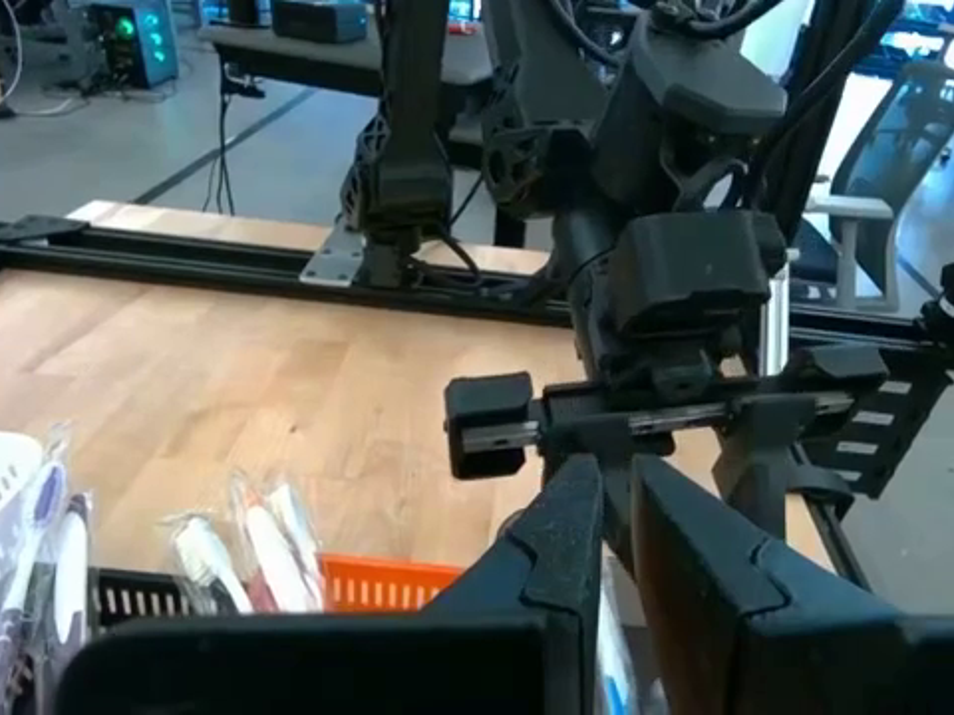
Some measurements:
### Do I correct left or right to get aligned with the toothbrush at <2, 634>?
Hmm, left.

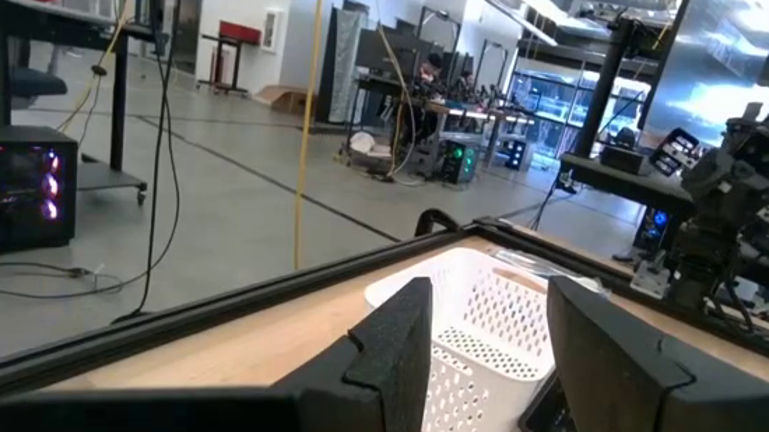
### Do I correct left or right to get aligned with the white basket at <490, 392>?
Hmm, right.

